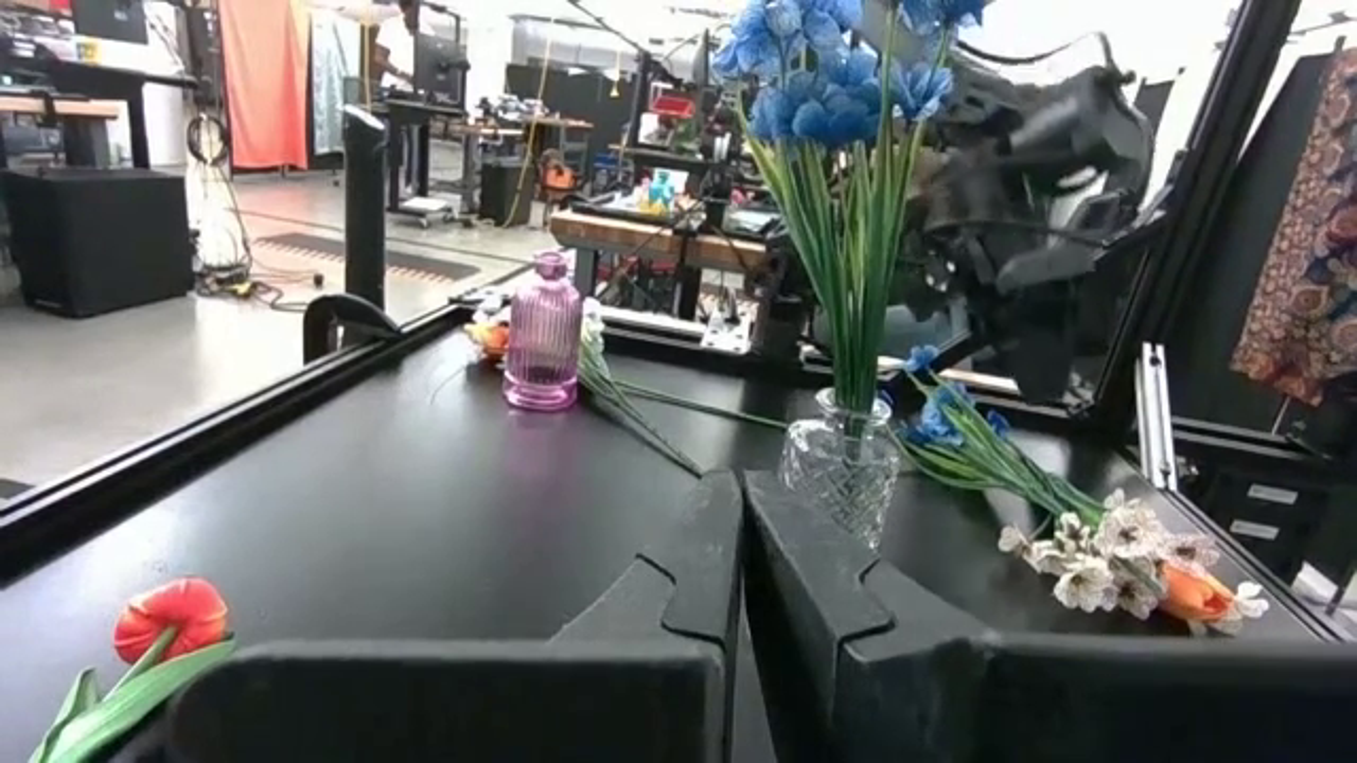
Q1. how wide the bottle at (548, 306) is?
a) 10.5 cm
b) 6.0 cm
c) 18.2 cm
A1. b)

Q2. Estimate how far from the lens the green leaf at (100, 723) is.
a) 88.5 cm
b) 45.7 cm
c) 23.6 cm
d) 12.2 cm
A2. c)

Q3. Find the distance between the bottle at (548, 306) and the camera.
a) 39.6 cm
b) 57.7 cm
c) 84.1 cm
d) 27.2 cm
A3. b)

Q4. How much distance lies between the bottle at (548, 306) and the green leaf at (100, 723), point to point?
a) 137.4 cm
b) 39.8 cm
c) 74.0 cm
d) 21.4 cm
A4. b)

